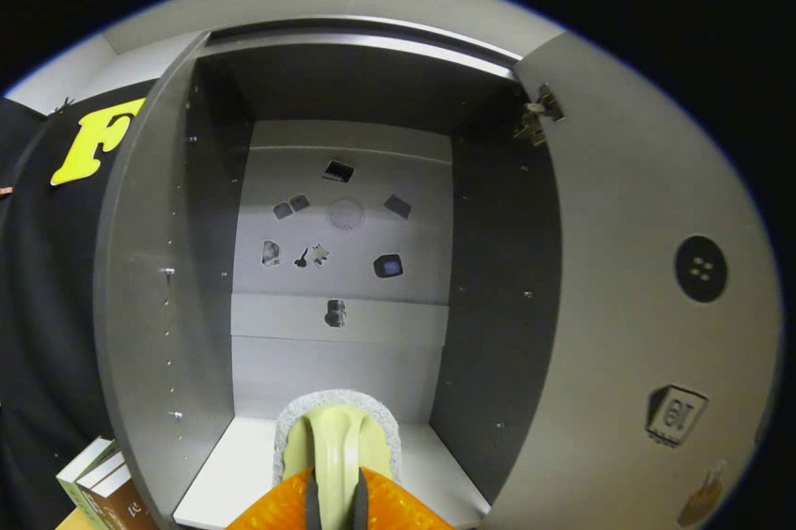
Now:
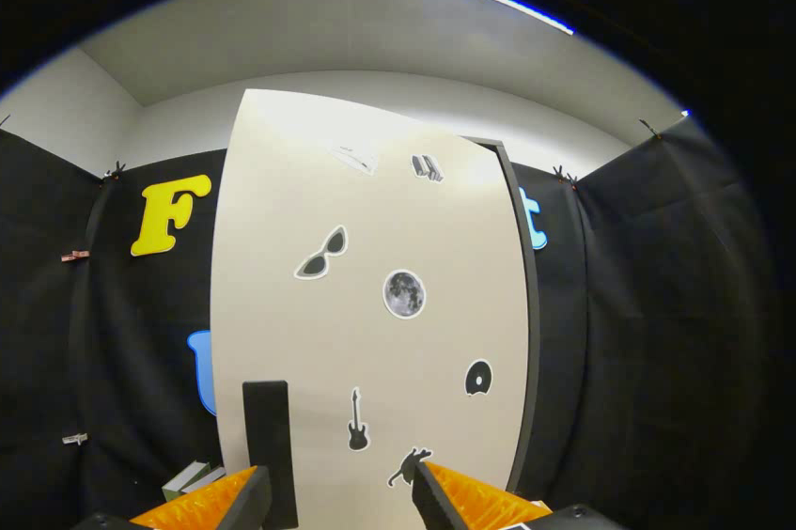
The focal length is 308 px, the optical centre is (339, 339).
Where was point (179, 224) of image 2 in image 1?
[107, 146]
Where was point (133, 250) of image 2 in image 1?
[54, 179]
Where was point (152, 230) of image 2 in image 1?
[78, 156]
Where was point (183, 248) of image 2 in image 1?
[106, 168]
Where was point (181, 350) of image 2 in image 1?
[86, 291]
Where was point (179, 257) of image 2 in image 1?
[99, 180]
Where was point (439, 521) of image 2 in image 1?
on the gripper
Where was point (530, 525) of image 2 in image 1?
on the gripper
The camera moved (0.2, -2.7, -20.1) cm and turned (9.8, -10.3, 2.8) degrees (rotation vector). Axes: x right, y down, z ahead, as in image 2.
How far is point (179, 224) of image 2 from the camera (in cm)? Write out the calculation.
Match in image 1: (107, 146)
Lens distortion: too large to triangulate
Depth by eye ≈ 80.7 cm
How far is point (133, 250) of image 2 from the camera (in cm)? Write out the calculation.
Match in image 1: (54, 179)
Lens distortion: too large to triangulate
Depth by eye ≈ 80.3 cm
